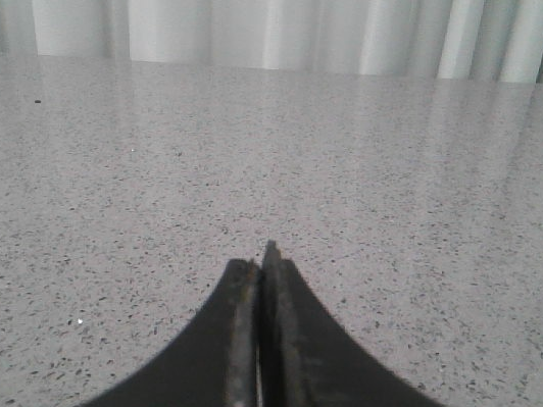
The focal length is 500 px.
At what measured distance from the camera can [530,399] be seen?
0.647 ft

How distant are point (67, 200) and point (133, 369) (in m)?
0.152

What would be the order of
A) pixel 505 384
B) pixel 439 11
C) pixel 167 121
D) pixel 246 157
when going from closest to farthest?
pixel 505 384 → pixel 246 157 → pixel 167 121 → pixel 439 11

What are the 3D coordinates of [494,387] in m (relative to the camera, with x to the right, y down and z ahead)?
(0.087, 0.071, 0.201)

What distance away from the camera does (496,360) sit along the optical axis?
8.43 inches

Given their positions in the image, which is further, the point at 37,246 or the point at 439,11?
the point at 439,11

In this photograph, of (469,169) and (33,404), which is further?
(469,169)

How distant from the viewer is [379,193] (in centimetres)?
34.7

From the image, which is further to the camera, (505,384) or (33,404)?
(505,384)

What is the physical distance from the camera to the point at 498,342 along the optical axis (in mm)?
224

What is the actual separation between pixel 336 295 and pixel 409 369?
0.051 meters

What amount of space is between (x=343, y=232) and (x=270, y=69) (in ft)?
1.409

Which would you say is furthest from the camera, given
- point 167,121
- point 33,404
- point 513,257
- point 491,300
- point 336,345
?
point 167,121

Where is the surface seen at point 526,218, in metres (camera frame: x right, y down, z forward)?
(0.163, 0.010, 0.326)

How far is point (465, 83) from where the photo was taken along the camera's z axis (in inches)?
26.16

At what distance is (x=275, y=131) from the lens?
451 mm

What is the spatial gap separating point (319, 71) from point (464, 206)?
0.402m

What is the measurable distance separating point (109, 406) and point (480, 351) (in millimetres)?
193

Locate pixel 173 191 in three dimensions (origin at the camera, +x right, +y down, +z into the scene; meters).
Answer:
(-0.066, -0.008, 0.332)

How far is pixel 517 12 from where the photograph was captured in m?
0.658

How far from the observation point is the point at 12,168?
1.141ft

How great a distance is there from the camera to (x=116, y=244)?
27.2 centimetres

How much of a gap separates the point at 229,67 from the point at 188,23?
7.8 centimetres
